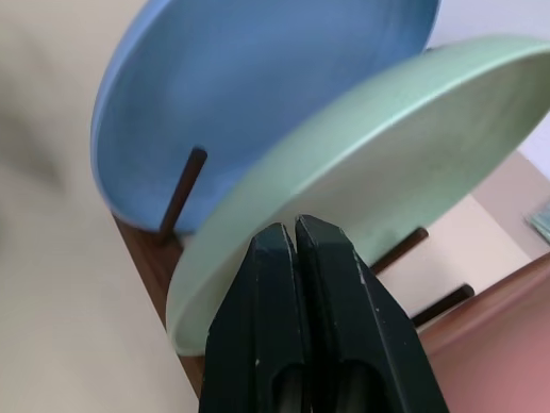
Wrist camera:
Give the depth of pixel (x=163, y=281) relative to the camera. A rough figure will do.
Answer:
I'd estimate 23 cm.
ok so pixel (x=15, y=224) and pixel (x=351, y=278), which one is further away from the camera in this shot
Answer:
My answer is pixel (x=15, y=224).
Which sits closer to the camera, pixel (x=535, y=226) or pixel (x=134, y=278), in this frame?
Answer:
Pixel (x=134, y=278) is in front.
